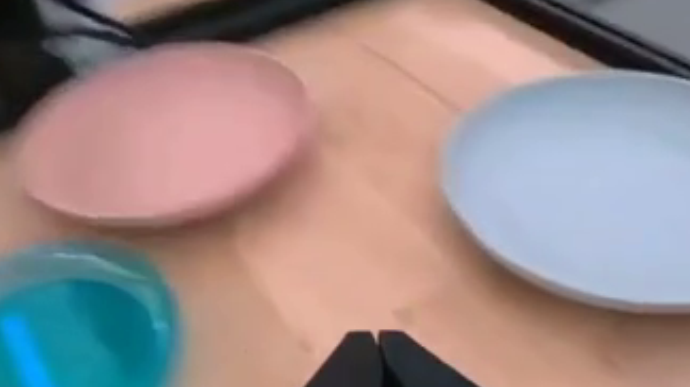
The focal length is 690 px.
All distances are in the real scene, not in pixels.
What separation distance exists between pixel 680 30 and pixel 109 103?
6.694 feet

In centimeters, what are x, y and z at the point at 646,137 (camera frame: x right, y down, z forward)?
(18.1, -3.3, 42.7)

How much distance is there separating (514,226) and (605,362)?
9.2 centimetres

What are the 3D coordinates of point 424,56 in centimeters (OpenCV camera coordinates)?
(5.8, -10.1, 52.3)

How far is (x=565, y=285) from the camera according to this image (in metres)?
0.32

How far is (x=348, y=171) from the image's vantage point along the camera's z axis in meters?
0.43

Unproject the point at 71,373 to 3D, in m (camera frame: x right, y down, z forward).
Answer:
(-0.135, 0.088, 0.325)

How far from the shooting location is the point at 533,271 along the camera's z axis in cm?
32.7

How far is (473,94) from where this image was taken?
479 mm

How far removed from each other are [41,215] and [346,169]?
19.3 centimetres

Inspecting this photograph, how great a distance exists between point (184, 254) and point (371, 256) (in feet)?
0.35

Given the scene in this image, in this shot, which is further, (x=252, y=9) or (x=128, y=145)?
(x=252, y=9)

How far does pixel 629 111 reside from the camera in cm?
43.5

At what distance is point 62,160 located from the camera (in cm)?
45.0

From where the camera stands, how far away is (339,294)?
0.35m

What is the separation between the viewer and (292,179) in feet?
1.40

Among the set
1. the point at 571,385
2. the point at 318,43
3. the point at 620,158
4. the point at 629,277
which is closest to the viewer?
the point at 571,385

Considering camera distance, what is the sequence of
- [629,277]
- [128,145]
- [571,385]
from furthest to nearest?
[128,145]
[629,277]
[571,385]

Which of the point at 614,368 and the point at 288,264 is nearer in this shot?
the point at 614,368

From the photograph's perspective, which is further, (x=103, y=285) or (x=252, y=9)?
(x=252, y=9)

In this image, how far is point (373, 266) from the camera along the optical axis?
366mm

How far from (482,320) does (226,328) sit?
0.13m

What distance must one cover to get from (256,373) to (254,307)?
4.1cm
